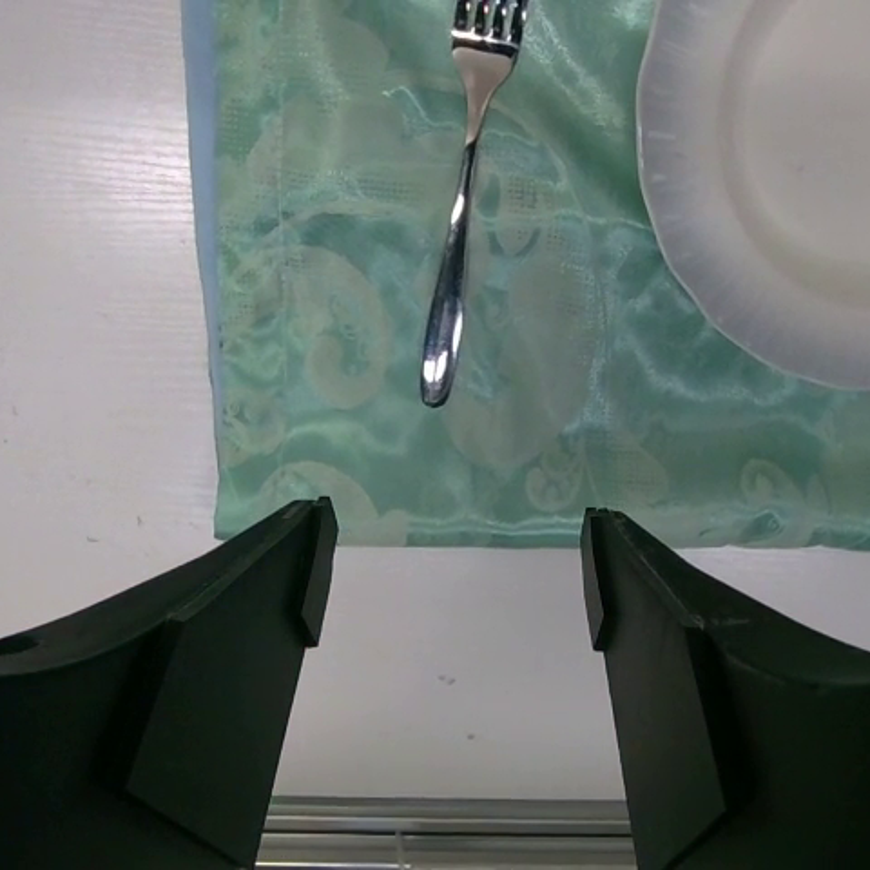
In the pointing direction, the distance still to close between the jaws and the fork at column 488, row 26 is 20.9 cm.
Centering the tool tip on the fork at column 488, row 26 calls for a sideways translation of 0.7 cm to the right.
